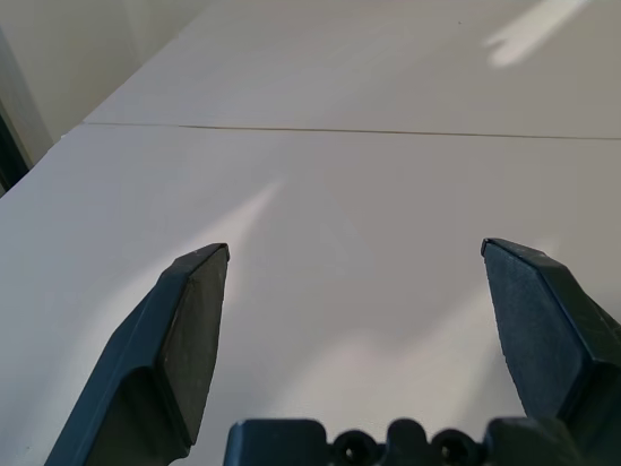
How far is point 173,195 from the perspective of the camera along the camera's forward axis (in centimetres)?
31.6

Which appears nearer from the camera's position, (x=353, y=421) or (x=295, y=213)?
(x=353, y=421)

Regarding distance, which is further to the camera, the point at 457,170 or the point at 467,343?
the point at 457,170

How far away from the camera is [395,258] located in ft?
0.846

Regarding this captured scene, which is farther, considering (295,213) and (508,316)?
(295,213)

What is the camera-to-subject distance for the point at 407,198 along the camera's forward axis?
0.986 feet

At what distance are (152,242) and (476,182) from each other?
22.0cm

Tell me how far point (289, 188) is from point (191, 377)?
232 mm

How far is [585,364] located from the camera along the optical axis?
0.243 ft

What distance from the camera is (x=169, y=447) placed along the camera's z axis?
8.8 cm

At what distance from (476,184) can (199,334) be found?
258mm

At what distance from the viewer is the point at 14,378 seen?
208 millimetres

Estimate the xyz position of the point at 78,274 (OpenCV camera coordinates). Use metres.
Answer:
(-0.133, 0.024, 0.259)

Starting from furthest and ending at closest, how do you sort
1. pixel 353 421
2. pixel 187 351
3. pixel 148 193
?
pixel 148 193 > pixel 353 421 > pixel 187 351

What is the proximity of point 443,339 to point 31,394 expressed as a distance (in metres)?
0.192

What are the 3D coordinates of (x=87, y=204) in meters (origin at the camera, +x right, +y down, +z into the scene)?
(-0.153, -0.020, 0.311)

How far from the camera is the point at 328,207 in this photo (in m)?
0.297

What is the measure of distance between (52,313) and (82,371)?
1.82 inches

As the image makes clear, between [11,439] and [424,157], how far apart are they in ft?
0.971

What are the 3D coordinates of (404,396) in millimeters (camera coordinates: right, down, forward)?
(41, 71, 193)

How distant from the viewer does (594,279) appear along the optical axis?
23.6 centimetres

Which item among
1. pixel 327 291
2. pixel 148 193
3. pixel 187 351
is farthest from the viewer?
pixel 148 193

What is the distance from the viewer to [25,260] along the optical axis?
27.0cm
